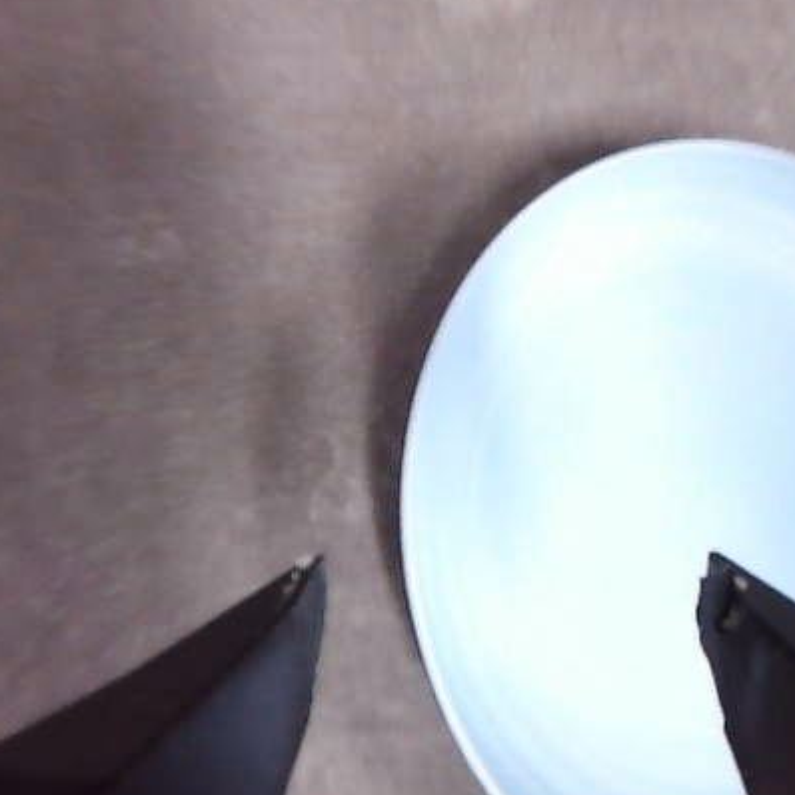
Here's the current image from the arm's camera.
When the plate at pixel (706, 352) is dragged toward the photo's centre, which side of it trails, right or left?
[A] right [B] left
[A]
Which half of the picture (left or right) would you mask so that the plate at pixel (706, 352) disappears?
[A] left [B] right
[B]
